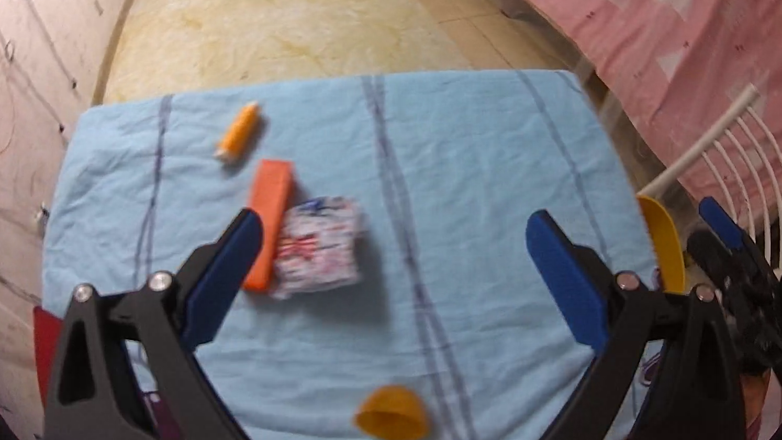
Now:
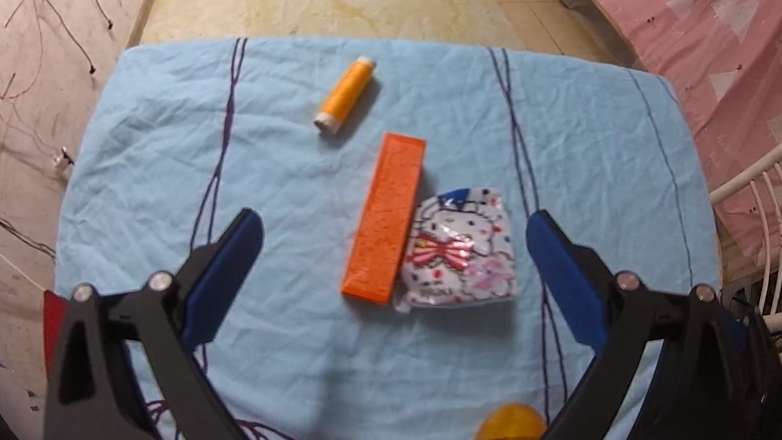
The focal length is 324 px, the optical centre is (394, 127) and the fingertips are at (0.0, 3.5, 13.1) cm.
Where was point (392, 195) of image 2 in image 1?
[264, 206]
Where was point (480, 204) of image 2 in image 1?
[334, 209]
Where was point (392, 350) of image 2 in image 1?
[282, 333]
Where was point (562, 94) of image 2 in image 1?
[437, 105]
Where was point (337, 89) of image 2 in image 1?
[230, 130]
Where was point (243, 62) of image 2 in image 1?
[170, 114]
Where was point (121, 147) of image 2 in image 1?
[85, 190]
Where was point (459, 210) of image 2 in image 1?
[314, 215]
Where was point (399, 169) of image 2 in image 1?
[269, 187]
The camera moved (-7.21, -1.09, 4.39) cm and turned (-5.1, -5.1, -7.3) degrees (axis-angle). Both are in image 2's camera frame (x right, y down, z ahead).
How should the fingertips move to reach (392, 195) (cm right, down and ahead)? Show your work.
Match in image 1: (264, 206)
Lens distortion: too large to triangulate
Depth ≈ 16.6 cm
Right of the camera = (x - centre x) * depth / focal length = (392 - 394) * 16.6 / 324 = -0.1 cm
Down from the camera = (y - centre y) * depth / focal length = (195 - 127) * 16.6 / 324 = 3.5 cm
Offset = (right, down, depth) - fingertips = (-0.1, 3.5, 16.6) - (0.0, 3.5, 13.1) = (-0.1, 0.0, 3.5) cm
If I closed now, would that point be between the fingertips? no
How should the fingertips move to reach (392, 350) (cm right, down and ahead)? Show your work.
Match in image 1: (282, 333)
Lens distortion: too large to triangulate
Depth ≈ 14.5 cm
Right of the camera ≈ -0.1 cm
Down from the camera ≈ 12.1 cm
Offset = (right, down, depth) - fingertips = (-0.1, 12.1, 14.5) - (0.0, 3.5, 13.1) = (-0.1, 8.6, 1.4) cm
If I closed now, would that point be between the fingertips? no
